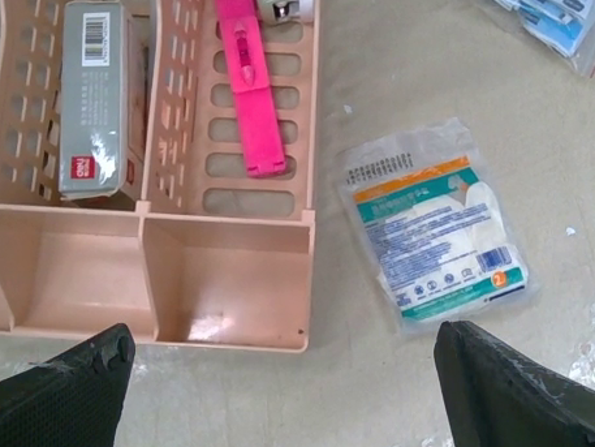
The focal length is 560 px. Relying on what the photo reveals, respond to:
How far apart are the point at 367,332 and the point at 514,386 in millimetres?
244

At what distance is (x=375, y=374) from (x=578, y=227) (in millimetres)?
162

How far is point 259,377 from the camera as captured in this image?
0.341m

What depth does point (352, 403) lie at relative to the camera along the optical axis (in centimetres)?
33.6

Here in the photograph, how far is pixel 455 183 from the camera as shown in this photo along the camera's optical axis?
356mm

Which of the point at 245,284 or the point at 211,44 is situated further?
the point at 211,44

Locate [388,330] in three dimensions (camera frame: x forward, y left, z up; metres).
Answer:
(0.343, -0.057, -0.066)

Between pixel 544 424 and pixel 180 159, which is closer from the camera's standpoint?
pixel 544 424

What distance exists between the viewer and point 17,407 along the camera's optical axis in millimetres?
94

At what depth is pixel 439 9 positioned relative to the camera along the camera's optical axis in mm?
384

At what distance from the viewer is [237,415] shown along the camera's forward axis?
337 mm

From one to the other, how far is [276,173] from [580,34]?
223 millimetres

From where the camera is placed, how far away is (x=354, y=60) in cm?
37.9

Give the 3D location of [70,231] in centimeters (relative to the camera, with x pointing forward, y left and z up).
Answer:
(32.4, 12.9, -0.5)

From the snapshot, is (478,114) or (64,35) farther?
(478,114)

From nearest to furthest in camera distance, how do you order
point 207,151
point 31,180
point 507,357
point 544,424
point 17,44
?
point 544,424 → point 507,357 → point 17,44 → point 31,180 → point 207,151

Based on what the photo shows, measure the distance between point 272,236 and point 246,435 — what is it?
0.413ft

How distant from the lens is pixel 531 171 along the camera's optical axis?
360 mm

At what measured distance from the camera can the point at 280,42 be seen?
37.7 centimetres

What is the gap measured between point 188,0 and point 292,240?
16.0cm

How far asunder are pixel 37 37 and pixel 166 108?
0.283 feet

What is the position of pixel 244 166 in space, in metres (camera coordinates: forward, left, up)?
(0.364, 0.034, 0.037)

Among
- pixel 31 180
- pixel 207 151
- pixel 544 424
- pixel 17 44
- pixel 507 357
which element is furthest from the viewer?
pixel 207 151
